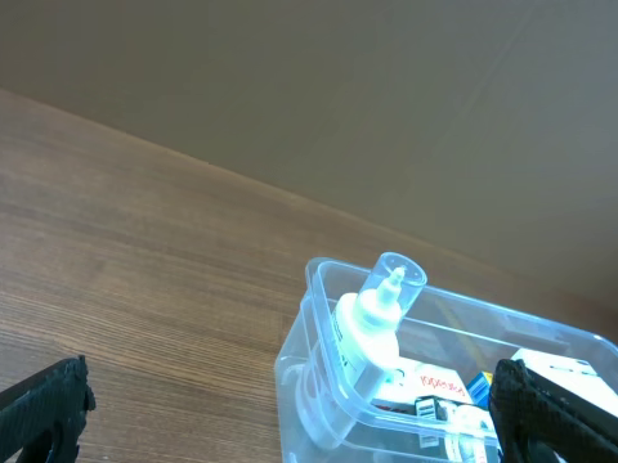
Does this frame include the container? -> Yes.
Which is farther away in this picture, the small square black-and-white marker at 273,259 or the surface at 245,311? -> This photo doesn't show any small square black-and-white marker.
